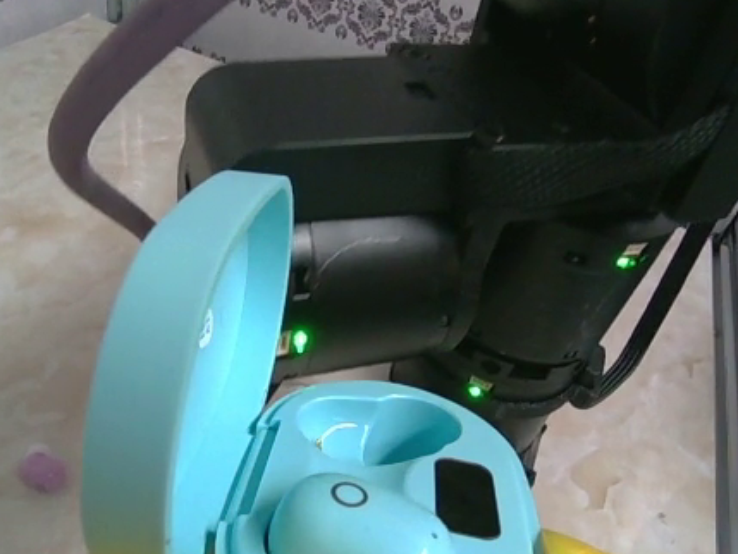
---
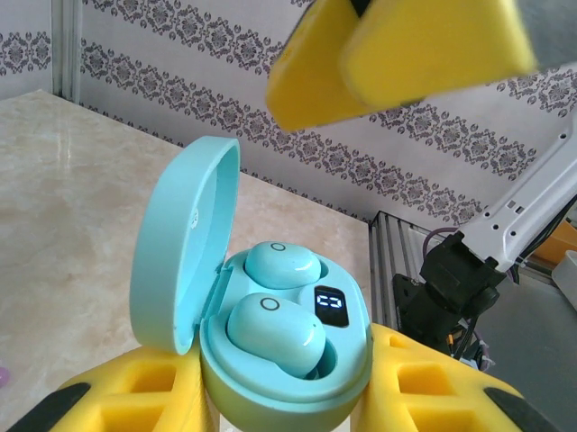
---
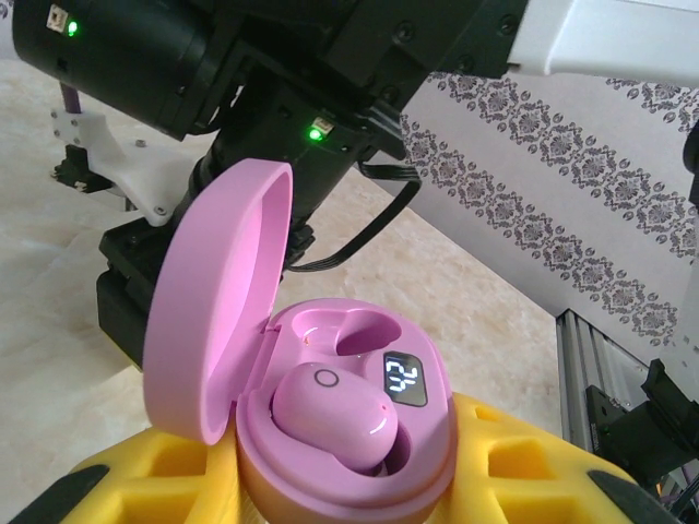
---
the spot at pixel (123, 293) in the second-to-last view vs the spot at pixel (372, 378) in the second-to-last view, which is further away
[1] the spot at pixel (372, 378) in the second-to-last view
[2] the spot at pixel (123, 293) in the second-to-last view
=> 2
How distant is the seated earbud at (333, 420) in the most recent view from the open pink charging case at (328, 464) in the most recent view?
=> 0.6 cm
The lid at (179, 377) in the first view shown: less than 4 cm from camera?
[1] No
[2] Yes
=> 1
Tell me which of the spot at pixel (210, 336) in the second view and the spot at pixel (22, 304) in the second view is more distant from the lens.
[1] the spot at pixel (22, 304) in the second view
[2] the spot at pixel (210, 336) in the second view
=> 1
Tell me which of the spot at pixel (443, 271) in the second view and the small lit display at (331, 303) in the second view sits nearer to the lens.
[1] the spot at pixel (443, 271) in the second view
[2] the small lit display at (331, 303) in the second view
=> 2
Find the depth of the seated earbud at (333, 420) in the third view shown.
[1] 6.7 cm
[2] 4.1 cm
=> 1
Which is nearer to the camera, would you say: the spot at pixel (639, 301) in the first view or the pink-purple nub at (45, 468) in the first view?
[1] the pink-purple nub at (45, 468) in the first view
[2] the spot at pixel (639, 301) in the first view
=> 1
